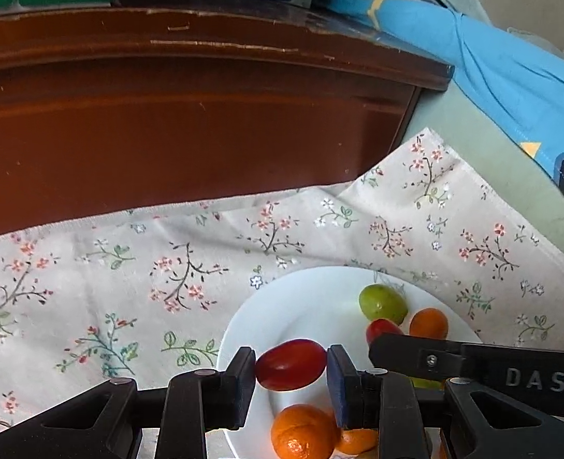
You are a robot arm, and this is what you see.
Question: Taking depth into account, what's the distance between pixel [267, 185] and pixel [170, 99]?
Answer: About 13 cm apart.

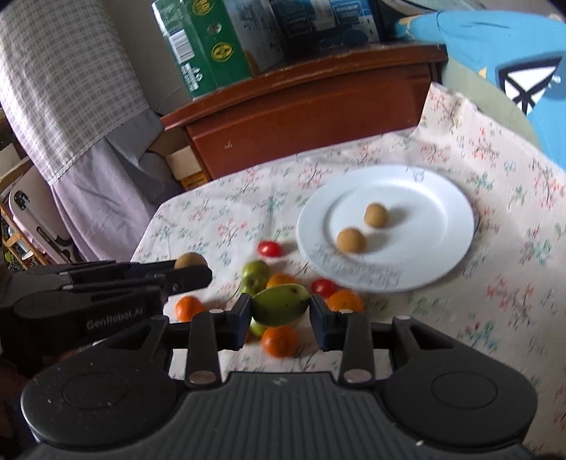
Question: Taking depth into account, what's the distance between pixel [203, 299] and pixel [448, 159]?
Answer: About 40 cm apart.

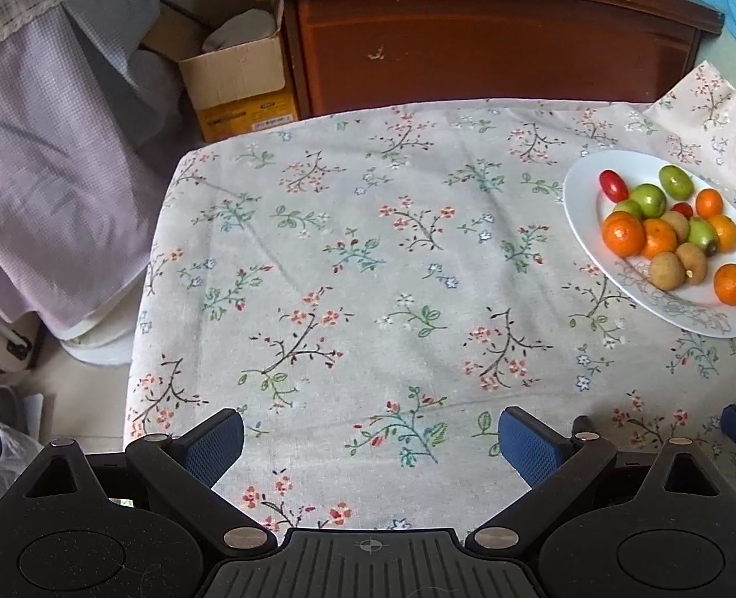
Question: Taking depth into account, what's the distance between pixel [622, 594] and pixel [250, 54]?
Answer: About 54 cm apart.

